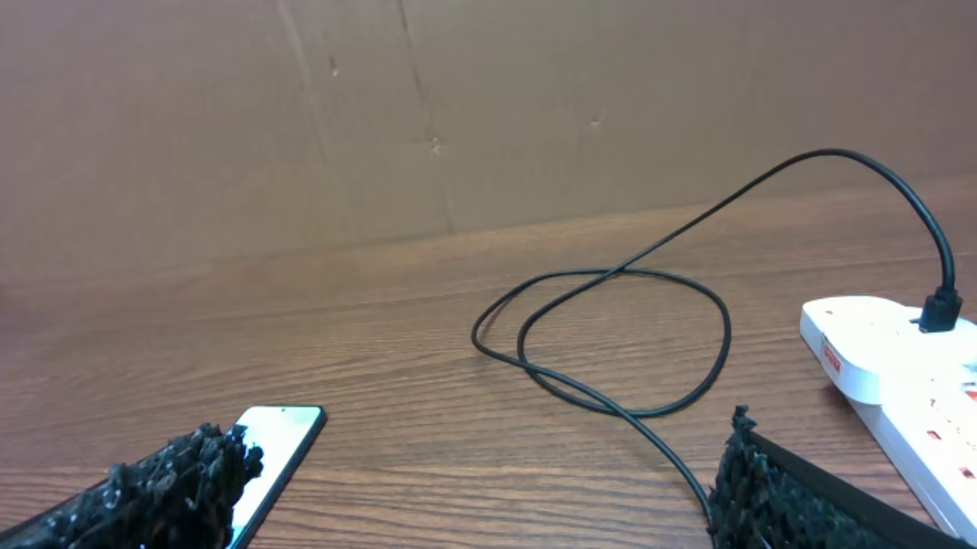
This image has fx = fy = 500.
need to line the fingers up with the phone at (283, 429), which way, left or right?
Left.
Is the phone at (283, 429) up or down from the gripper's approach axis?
Down.
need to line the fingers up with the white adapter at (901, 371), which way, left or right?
Right.
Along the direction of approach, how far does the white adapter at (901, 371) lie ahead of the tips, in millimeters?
~141 mm.
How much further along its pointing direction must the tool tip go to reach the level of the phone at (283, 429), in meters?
~0.216 m.
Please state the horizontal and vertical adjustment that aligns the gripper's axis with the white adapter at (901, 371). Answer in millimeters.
Right by 216 mm, down by 82 mm.
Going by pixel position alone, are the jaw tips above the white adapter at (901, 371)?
No.
